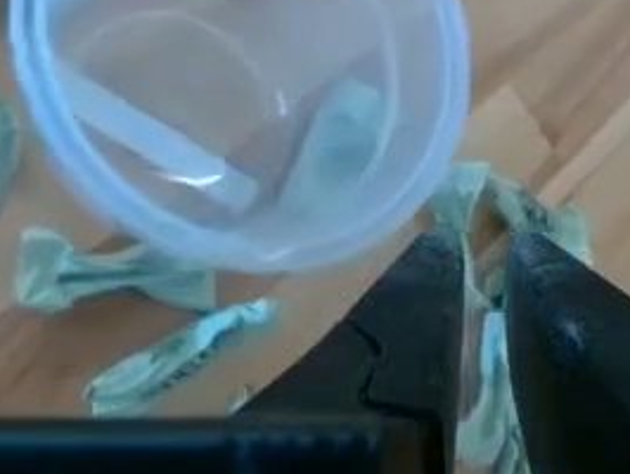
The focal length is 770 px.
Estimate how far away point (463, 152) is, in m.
0.301
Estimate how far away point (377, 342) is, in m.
0.071
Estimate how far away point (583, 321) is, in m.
0.077
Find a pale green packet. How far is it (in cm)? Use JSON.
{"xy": [65, 273], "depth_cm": 21.6}
